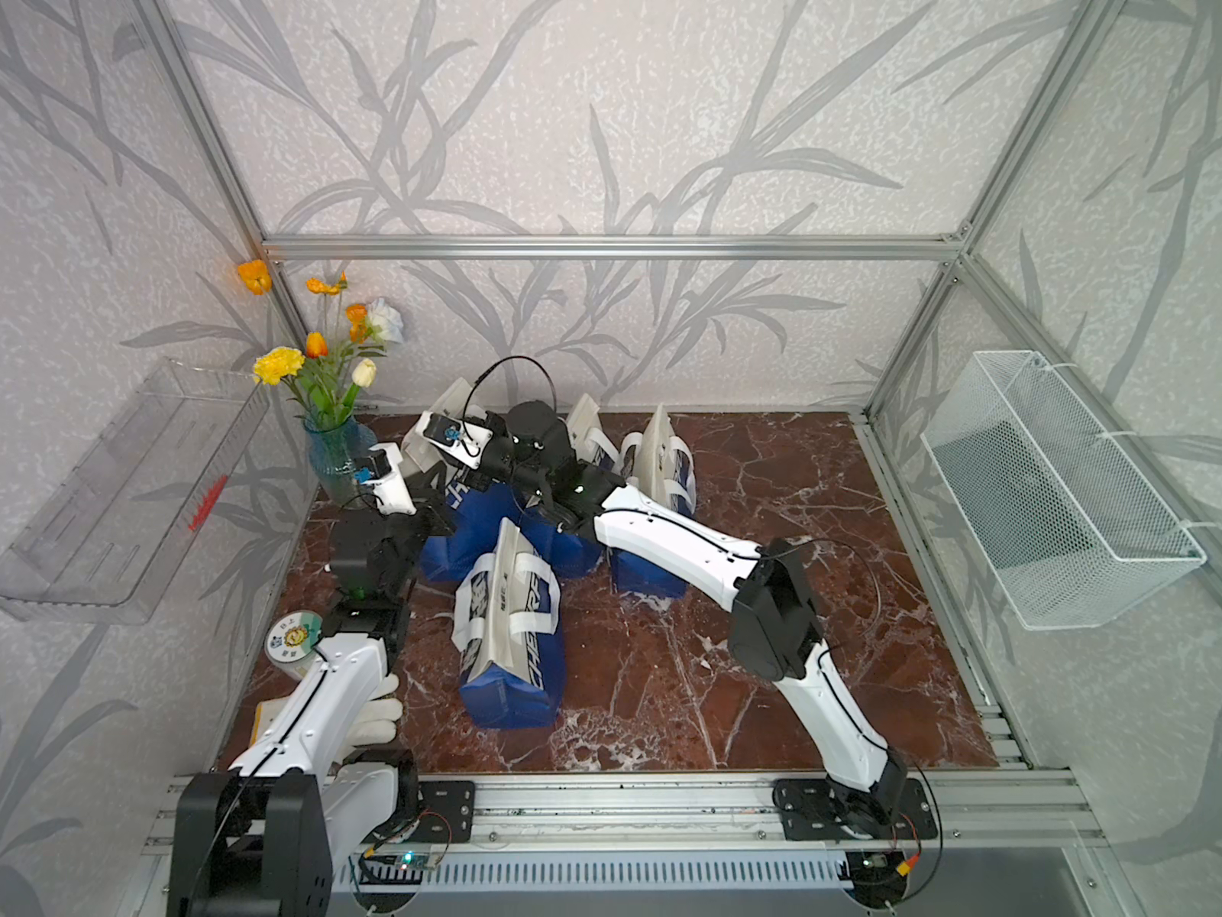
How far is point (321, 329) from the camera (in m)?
1.091
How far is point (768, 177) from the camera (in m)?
0.899
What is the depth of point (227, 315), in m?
0.903
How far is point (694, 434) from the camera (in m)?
1.200
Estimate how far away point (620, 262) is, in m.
1.015
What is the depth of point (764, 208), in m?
0.937
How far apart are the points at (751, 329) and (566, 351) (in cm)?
37.4
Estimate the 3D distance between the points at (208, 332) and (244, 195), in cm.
22.6
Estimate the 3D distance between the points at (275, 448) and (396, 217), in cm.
47.3
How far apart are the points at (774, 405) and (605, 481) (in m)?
0.747
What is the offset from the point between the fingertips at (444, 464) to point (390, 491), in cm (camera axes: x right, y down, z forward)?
-4.1, 3.2, -10.4
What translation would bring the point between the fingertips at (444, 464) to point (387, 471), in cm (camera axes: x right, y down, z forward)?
-4.3, 0.6, -11.0
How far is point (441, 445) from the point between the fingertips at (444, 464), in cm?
13.1
